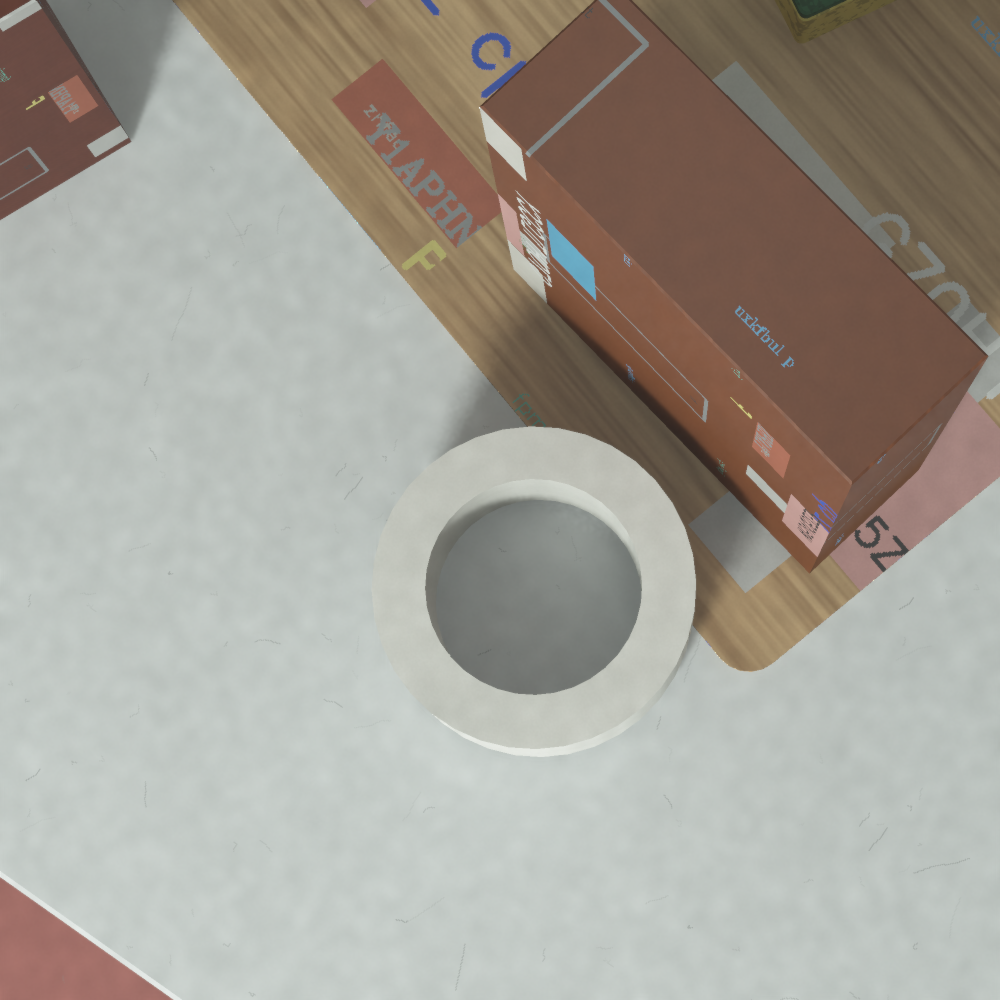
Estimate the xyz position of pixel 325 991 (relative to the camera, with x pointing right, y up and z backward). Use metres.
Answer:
(-0.063, -0.178, -0.959)

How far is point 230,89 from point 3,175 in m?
0.097

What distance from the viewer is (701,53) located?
1.003 metres

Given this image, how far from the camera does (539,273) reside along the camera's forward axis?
94.8cm

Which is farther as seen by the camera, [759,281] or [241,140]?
[241,140]

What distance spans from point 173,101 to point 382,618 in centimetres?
22.8

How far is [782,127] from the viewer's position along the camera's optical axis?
997 mm

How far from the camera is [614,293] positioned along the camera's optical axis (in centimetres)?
85.0

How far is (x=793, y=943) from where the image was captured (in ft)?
3.125

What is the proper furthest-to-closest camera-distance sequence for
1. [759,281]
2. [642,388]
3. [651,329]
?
[642,388] > [651,329] > [759,281]

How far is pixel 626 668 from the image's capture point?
92.1 cm

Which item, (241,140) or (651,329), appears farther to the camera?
(241,140)

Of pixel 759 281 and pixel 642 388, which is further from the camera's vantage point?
pixel 642 388

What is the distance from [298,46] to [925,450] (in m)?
0.291

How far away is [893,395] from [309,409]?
11.38 inches

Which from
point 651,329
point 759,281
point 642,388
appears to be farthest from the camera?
point 642,388

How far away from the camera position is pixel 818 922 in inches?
37.52

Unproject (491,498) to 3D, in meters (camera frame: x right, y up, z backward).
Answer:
(-0.003, 0.001, -0.953)

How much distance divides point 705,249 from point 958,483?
230mm

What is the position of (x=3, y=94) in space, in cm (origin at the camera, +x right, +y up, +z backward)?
(-17.0, 13.9, -90.6)

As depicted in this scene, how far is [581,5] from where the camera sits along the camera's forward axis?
100.8cm

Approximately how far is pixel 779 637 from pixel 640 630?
70 millimetres

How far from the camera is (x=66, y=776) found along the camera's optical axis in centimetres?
97.6
